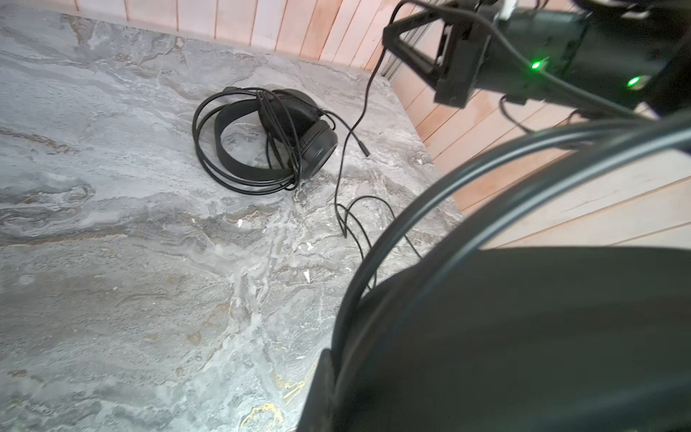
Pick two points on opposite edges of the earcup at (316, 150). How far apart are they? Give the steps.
True span ≈ 5.3 cm
Edge pixels: (302, 136), (326, 160)
Span in pixels = √((326 - 302)² + (160 - 136)²) = 34 px
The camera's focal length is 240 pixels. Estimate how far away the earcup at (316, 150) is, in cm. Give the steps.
Distance = focal length × true span / span in pixels = 240 × 5.3 / 34 = 37.4 cm
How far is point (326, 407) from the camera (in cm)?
6.7
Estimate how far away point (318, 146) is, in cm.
39.8
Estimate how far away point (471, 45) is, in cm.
18.7
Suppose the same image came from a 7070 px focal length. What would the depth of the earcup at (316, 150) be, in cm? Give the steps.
Distance = focal length × true span / span in pixels = 7070 × 5.3 / 34 = 1102.1 cm
